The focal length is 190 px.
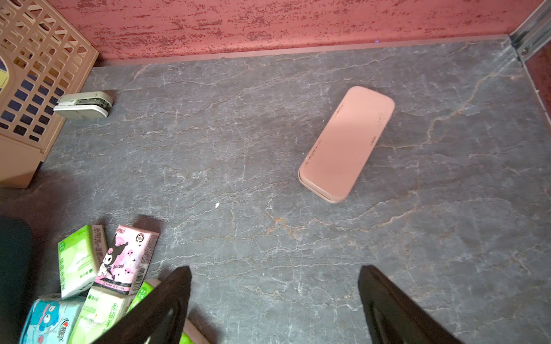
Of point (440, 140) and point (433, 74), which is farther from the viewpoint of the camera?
point (433, 74)

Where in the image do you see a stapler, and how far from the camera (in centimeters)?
[85,103], 37.3 centimeters

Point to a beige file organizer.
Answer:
[29, 74]

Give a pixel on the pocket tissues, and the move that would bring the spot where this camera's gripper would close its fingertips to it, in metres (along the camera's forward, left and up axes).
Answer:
(119, 262), offset (0.157, 0.200, -0.064)

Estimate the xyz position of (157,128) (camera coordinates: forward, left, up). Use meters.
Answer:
(0.358, 0.212, 0.069)

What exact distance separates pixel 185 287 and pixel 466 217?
1.036ft

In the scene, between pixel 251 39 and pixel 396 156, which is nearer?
pixel 396 156

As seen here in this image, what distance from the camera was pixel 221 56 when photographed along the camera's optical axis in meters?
0.413

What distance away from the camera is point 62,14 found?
387 millimetres

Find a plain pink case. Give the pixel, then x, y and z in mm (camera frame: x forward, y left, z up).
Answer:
[347,142], at (261, -102, 32)

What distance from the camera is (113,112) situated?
389 mm

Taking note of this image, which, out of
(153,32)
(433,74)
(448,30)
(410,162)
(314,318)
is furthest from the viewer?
(153,32)

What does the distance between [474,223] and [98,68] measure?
0.733m

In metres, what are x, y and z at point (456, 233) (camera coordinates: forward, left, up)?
(0.233, -0.223, -0.073)

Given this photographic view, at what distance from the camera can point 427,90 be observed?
30.2cm

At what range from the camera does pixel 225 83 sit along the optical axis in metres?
0.370

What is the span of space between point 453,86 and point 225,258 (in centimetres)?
41.6

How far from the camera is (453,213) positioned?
0.788 feet

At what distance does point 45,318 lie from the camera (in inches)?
9.75

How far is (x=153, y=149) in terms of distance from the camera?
1.121 ft

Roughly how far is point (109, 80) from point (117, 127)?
0.440 feet
